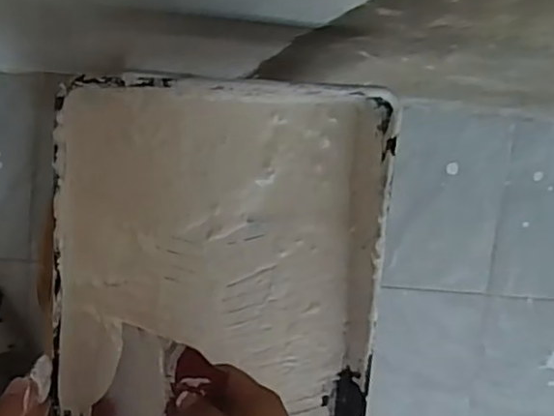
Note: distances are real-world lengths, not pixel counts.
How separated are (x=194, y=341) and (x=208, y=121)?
0.655 ft

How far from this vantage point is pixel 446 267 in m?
1.115

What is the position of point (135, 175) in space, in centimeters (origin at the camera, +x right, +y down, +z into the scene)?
(-12.4, -2.8, 52.3)

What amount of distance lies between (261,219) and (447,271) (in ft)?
2.079

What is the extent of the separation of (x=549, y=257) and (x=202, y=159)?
32.22 inches

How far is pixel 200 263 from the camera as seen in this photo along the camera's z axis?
55.1cm

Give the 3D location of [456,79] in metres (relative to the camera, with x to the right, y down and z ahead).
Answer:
(0.198, -0.146, 0.773)

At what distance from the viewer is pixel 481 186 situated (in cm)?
111.2

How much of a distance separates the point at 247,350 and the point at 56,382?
176 millimetres

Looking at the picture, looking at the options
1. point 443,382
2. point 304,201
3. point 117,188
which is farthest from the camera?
point 443,382

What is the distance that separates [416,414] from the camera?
1128 mm

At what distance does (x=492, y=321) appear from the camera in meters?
1.152

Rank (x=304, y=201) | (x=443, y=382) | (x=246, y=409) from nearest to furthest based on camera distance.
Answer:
1. (x=246, y=409)
2. (x=304, y=201)
3. (x=443, y=382)

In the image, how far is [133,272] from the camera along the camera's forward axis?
0.533m

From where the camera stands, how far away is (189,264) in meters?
0.549

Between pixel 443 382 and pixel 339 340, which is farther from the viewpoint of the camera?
pixel 443 382

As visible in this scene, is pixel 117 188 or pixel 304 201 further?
pixel 304 201

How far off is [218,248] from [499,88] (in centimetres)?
41.5

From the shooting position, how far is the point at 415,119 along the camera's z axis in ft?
3.500

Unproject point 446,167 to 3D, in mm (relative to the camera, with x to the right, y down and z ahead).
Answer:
(266, -64, 1092)

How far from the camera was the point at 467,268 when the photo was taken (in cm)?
112.3

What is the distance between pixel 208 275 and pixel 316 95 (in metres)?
0.182
